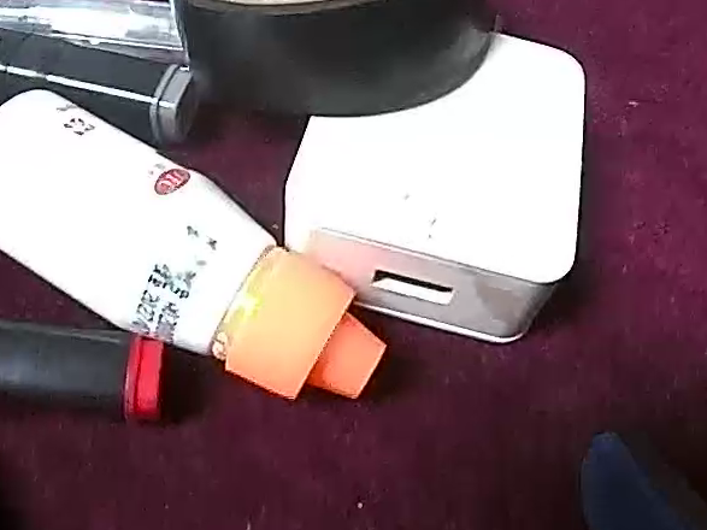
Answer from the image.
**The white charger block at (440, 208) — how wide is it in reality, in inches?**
1.7 in

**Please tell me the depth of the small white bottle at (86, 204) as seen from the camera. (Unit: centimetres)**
10.8 cm

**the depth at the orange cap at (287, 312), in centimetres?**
10.4 cm

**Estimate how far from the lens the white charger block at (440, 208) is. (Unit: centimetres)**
10.7 cm

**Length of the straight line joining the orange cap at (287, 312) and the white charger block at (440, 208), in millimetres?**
27 mm

